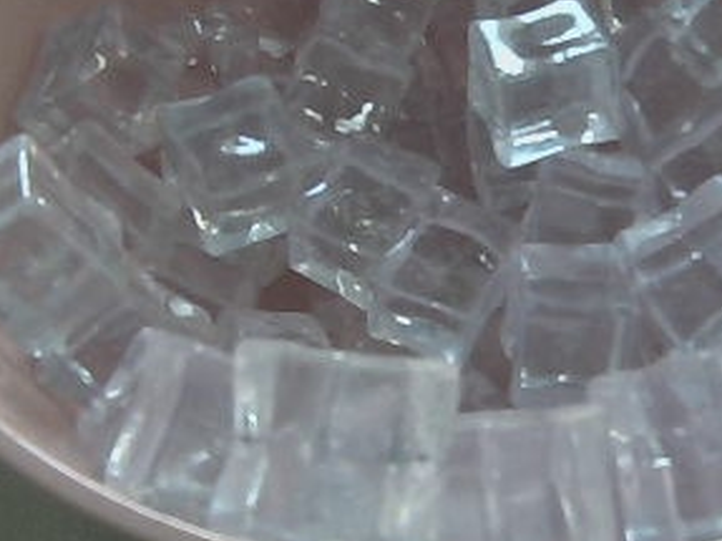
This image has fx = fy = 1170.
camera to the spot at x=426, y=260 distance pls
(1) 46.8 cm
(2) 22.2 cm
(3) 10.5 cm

(2)

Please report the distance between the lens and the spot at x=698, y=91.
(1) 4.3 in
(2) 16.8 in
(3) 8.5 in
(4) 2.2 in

(3)

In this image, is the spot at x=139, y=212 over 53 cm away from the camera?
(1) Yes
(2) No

(2)

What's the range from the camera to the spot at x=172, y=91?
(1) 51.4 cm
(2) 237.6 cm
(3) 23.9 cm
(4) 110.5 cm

(3)

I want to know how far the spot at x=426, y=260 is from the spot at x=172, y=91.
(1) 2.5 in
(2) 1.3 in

(1)

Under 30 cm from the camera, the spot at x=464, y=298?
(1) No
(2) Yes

(2)

